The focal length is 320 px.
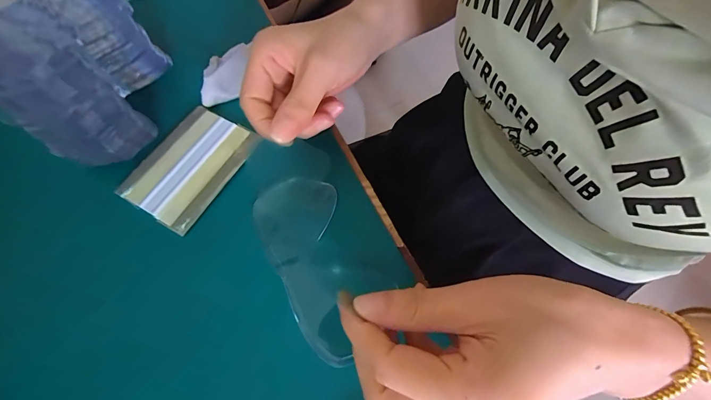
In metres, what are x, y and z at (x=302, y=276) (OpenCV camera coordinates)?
(-0.038, 0.054, 0.226)

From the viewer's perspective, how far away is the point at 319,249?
23.7 cm

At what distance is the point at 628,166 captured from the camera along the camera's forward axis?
0.151 m

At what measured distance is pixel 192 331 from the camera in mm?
755

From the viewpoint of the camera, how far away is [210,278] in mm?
766

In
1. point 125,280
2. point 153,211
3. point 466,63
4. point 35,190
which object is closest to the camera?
point 466,63

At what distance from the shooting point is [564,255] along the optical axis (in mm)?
290

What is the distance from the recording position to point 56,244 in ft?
1.654

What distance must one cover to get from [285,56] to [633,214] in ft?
0.721

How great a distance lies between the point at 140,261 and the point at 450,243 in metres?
0.623

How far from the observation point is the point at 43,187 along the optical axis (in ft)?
1.442

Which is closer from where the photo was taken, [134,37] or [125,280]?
[134,37]

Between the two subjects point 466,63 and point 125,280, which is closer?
point 466,63

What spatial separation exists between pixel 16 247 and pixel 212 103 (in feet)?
1.383

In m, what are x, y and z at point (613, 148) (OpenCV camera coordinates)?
(0.124, -0.025, 0.154)

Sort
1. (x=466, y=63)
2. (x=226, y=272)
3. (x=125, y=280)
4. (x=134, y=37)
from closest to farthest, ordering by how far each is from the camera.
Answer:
(x=466, y=63)
(x=134, y=37)
(x=125, y=280)
(x=226, y=272)

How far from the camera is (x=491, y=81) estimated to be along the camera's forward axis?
19.9 cm

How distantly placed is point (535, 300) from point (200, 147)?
0.262 metres

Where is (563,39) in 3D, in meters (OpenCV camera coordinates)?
(0.104, -0.080, 0.159)

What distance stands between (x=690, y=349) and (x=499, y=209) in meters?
0.181

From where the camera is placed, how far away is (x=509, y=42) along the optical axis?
0.182 meters

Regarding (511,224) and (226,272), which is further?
(226,272)

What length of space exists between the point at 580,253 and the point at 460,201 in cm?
11.1
